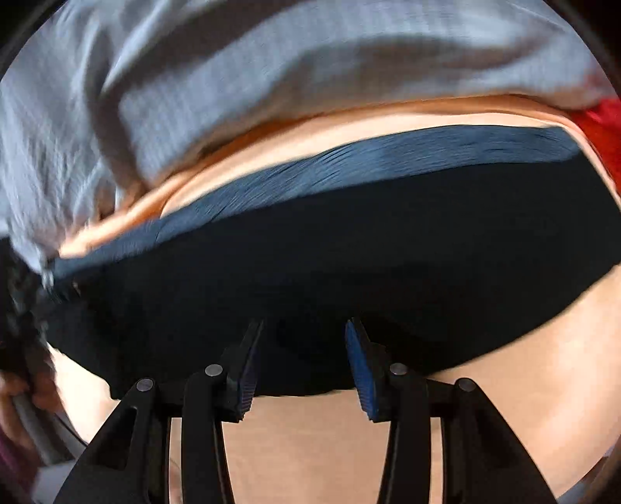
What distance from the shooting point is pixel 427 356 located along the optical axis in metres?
0.145

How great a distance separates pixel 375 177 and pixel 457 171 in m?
0.080

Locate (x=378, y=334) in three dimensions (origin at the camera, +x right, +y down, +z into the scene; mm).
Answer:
(50, 50, 158)

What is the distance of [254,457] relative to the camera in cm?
15.6

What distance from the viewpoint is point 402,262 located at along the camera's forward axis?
0.166m

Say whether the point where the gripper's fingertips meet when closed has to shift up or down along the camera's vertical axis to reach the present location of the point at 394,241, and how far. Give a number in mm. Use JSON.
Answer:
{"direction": "up", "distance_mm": 53}

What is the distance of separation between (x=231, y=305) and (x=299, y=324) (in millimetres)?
63

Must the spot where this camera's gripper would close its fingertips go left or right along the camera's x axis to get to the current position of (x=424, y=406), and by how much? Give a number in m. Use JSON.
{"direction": "right", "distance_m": 0.034}

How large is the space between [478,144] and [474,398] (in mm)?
230

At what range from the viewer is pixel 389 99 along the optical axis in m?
0.186

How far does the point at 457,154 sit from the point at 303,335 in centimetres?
21.2

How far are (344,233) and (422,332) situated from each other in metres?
0.096

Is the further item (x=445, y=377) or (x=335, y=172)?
(x=335, y=172)

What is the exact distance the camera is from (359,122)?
0.668 ft

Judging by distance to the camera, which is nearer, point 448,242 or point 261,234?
point 448,242

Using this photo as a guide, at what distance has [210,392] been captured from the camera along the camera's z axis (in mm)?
64

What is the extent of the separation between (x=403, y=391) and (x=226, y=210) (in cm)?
21.6

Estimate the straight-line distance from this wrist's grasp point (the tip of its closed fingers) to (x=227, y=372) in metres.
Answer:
0.062

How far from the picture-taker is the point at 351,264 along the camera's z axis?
0.575 ft

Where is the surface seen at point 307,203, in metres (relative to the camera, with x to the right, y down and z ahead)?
(0.001, -0.050, 0.197)

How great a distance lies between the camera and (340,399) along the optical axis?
6.00 inches

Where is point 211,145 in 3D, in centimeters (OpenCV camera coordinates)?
(-10.8, -13.4, 23.2)

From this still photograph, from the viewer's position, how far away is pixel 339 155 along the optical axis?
0.200m

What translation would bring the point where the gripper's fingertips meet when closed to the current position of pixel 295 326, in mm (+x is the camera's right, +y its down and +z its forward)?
(-10, 12, 46)
